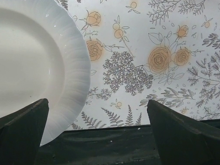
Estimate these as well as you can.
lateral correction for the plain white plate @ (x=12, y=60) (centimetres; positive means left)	9.7
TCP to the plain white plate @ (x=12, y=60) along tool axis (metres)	0.059
